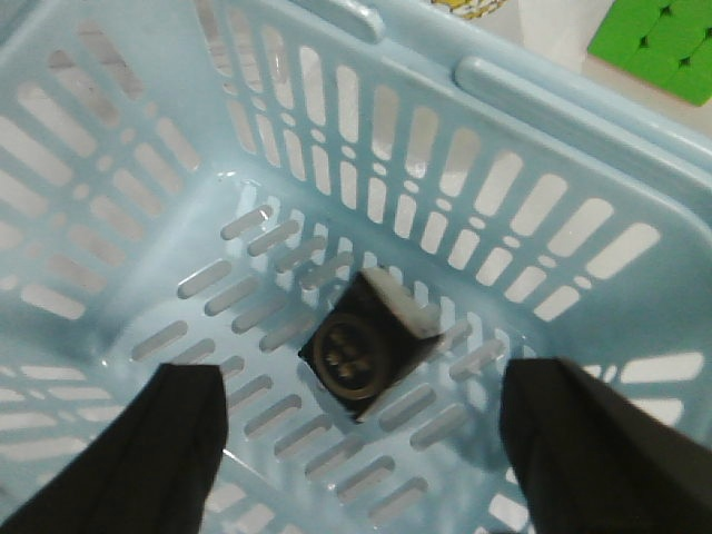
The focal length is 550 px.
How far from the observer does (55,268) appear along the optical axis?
0.951 feet

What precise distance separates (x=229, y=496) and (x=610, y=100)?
0.924 feet

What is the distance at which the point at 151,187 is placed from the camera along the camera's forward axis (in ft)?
1.076

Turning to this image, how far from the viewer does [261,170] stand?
0.370 meters

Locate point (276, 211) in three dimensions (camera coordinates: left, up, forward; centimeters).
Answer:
(5.1, 2.8, 36.9)

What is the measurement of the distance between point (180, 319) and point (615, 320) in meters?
0.248

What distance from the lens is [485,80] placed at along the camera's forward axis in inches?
7.42

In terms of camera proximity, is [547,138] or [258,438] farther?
[258,438]

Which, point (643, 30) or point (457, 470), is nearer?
point (457, 470)

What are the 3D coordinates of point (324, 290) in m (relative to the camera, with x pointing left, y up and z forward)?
(0.018, -0.024, 0.352)

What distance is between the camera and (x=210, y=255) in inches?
14.18

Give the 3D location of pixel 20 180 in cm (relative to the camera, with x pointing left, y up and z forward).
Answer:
(14.7, 3.2, 24.5)

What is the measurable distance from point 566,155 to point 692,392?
9.0 centimetres

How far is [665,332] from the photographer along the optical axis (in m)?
0.219

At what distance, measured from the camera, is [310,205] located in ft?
1.206

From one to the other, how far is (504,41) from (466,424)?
221 millimetres

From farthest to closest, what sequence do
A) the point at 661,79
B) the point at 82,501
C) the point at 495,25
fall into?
the point at 495,25, the point at 661,79, the point at 82,501

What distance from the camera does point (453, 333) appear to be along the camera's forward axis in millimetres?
338

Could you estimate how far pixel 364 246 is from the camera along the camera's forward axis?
14.07 inches

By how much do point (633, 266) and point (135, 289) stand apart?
28.4 cm

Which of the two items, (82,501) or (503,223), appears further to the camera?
(503,223)

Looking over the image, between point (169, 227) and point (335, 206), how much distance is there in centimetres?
11.0

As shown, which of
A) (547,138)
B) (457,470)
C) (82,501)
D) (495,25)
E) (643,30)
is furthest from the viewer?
(495,25)
